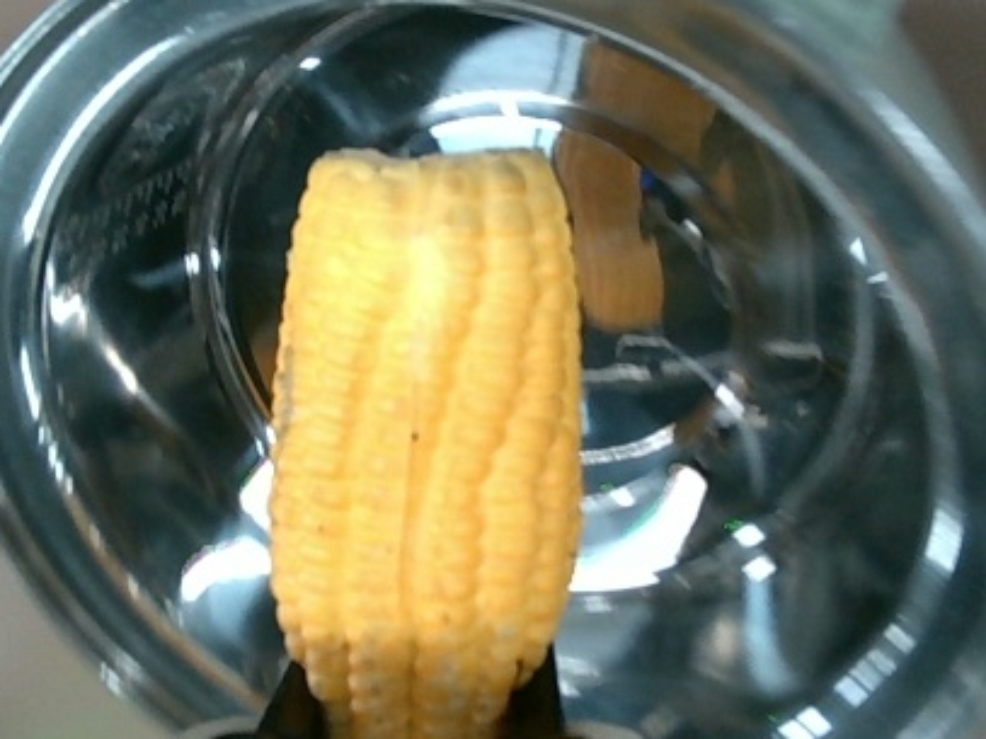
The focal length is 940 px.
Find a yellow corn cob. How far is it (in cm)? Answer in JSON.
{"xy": [425, 388], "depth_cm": 12.0}
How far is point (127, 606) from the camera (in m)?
0.21
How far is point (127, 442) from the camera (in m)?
0.21
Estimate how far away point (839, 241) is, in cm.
20.4
